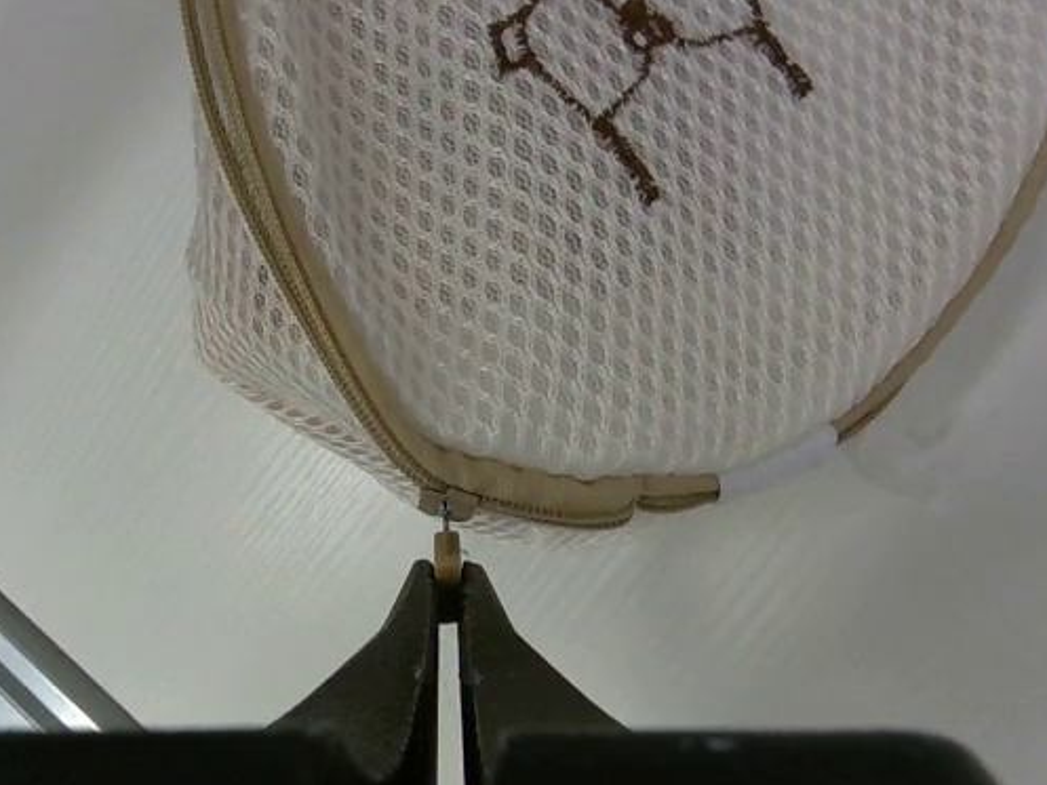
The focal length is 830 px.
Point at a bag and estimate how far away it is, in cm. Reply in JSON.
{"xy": [578, 245], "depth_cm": 13.7}
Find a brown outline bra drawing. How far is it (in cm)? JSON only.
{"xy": [643, 26], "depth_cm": 13.7}
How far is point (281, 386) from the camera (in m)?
0.137
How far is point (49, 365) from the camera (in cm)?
29.1
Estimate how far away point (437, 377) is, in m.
0.132
